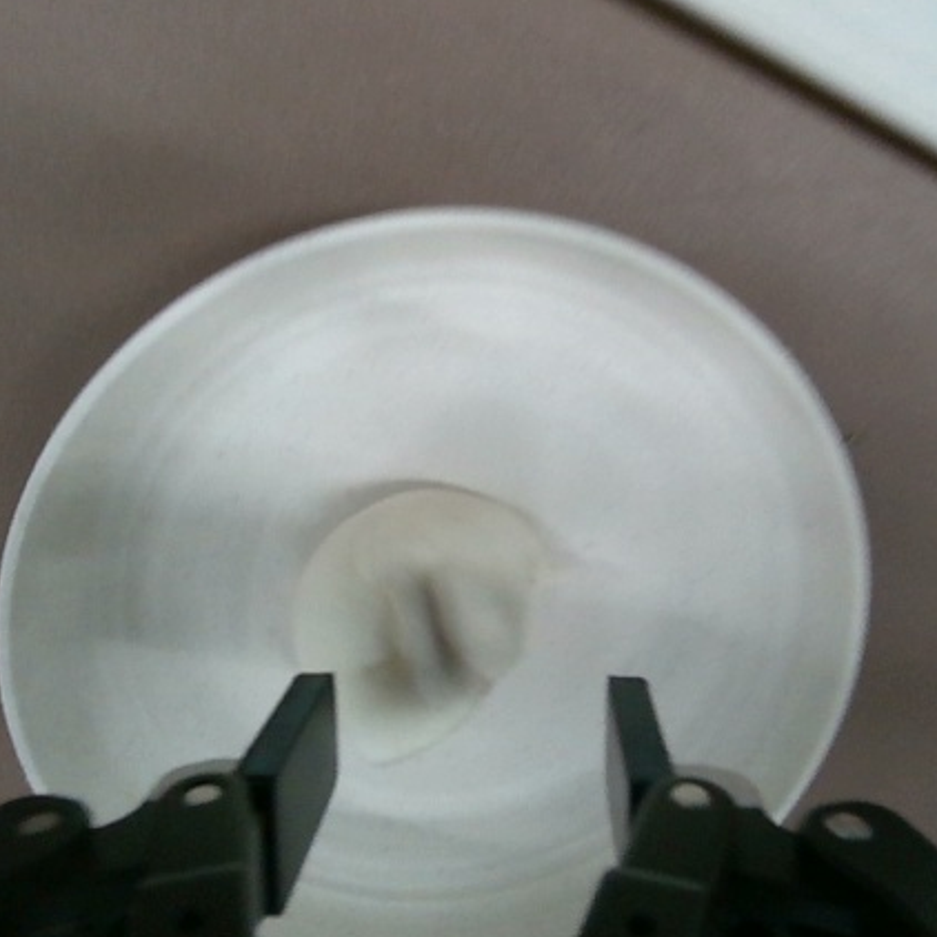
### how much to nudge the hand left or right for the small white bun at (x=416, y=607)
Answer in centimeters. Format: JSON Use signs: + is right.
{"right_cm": -1.5}

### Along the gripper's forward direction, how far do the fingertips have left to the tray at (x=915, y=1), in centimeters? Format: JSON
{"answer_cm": 4.3}

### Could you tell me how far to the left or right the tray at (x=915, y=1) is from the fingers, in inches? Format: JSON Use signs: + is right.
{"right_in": 3.9}

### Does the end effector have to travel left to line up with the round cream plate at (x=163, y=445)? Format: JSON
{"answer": true}

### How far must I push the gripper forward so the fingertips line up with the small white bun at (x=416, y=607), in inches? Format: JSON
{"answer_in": 1.7}

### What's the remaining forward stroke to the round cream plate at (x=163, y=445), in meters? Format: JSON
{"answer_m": 0.025}

